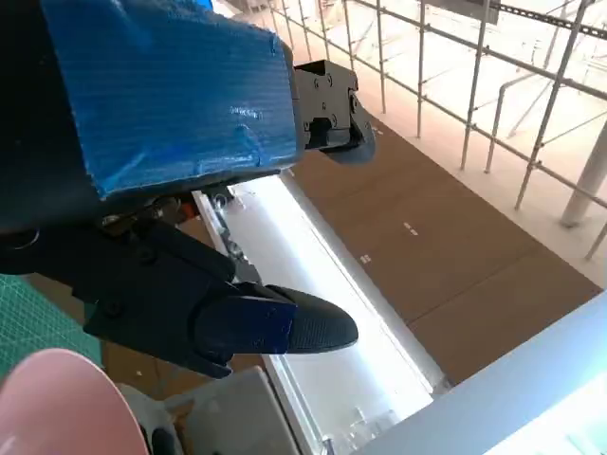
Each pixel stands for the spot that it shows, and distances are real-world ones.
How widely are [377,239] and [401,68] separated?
1.869 m

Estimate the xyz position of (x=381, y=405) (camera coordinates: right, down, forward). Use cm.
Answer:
(41.3, 91.4, 192.7)

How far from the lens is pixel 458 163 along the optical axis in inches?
112.84

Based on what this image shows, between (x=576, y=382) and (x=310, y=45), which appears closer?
(x=576, y=382)

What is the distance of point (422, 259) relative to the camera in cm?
215.6

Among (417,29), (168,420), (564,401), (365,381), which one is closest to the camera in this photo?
(564,401)

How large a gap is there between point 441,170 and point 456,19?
1145 millimetres

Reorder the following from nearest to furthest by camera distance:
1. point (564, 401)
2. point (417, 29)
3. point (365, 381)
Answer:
point (564, 401) → point (365, 381) → point (417, 29)

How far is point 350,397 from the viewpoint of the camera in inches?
77.95

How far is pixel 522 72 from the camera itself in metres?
2.444

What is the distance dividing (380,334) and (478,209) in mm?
973

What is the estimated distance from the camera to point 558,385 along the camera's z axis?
2.893 ft

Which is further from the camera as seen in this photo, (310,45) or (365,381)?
(310,45)

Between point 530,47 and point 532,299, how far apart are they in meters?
1.579

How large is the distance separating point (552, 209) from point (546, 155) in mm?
374

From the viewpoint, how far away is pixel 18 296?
17.79 inches

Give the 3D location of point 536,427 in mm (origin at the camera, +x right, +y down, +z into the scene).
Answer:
(549, 463, 864)

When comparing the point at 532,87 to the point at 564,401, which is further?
the point at 532,87

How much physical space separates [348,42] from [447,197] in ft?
6.816

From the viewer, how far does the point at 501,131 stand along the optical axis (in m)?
2.701

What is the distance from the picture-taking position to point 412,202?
7.955 ft

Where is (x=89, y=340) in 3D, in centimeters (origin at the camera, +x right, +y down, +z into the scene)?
(-32.7, 17.1, 56.7)

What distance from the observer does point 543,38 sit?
2.246 metres
